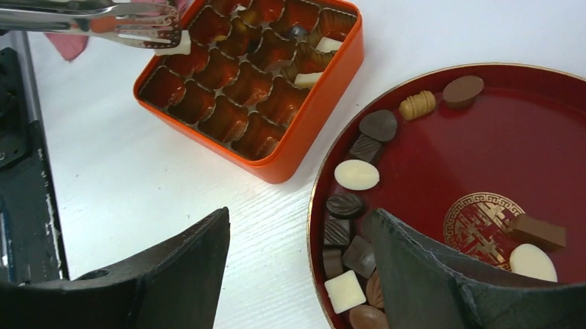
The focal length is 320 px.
(1) Would the gripper have to move left or right to meet the orange box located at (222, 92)?
Solution: left
(2) Left/right offset of the chocolate located at (379, 123) with respect to the end effector, in mm?
Solution: 73 millimeters to the right
(3) Does aligning the hand with the red plate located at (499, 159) involve moving right? Answer yes or no.
Solution: yes
(4) From the fingertips, how far forward (along the gripper axis) is the chocolate located at (379, 123), in mm?
Solution: about 147 millimeters
(5) What's the camera depth reading for the orange box, in mm?
Solution: about 317 millimeters
(6) If we only count the gripper's forward direction, how far is the red plate from the fingertips, in mm?
Solution: about 112 millimeters
